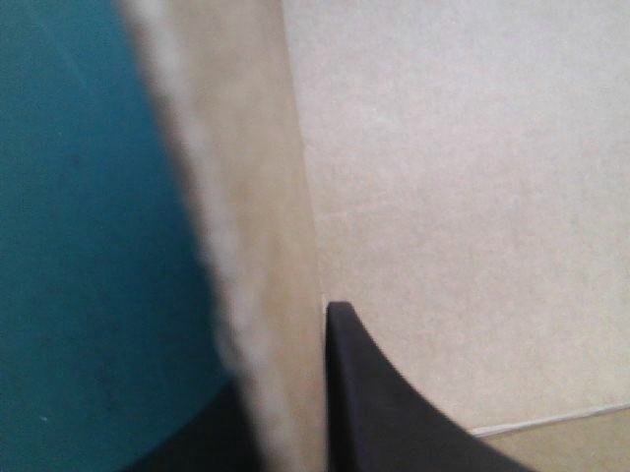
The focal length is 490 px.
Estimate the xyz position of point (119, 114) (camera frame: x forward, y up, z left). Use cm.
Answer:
(15.8, 3.2, 6.2)

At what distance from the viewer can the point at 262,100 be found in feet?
0.508

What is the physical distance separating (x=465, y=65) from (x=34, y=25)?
0.441 feet

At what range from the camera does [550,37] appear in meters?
0.154

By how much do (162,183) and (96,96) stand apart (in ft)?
0.111

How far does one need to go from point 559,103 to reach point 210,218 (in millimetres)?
120

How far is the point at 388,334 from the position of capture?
174 mm

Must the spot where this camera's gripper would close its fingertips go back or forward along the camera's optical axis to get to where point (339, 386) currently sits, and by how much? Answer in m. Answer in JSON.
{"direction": "back", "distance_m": 0.033}

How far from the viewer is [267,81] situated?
0.153m

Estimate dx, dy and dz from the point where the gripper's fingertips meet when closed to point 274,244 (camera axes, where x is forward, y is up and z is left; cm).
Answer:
(4.5, 2.0, 1.4)

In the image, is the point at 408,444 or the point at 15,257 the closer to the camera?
the point at 408,444

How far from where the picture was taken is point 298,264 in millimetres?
167

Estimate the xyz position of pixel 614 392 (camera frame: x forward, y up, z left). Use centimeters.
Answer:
(18.0, -6.6, -11.1)

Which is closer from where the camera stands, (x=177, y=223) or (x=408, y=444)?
(x=408, y=444)

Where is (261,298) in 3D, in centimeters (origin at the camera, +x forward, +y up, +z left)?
(16.8, -3.0, 1.7)

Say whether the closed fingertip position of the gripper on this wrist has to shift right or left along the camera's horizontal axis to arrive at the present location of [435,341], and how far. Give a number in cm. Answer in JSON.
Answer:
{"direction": "right", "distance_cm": 4.3}

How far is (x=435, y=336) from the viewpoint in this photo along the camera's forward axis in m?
0.175

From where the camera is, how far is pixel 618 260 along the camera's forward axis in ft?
0.555

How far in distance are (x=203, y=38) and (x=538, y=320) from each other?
0.484 feet

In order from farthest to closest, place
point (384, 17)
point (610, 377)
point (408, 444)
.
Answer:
point (610, 377) → point (384, 17) → point (408, 444)

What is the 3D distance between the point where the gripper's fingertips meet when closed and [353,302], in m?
0.053

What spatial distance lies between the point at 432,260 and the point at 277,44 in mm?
88

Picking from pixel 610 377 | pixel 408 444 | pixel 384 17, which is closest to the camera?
pixel 408 444

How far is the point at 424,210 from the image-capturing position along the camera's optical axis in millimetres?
164

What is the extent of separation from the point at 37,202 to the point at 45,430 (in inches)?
3.36

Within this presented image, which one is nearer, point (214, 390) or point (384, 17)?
point (384, 17)

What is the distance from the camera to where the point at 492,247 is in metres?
0.167
